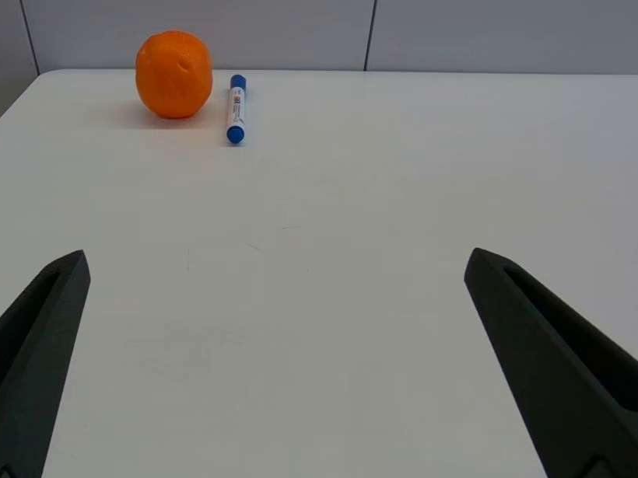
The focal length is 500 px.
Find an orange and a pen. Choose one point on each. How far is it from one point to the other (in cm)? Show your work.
Orange: at (171, 59), depth ≈ 44.9 cm
Pen: at (236, 94), depth ≈ 50.8 cm
Difference in the image plane ≈ 5.8 cm
Depth difference = 50.8 - 44.9 = 5.9 cm
Distance = sqrt(difference in the image plane^2 + depth difference^2) = sqrt(5.8^2 + 5.9^2) = 8.3 cm
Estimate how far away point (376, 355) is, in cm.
26.4
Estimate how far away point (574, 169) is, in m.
0.423
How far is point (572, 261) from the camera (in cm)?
32.7
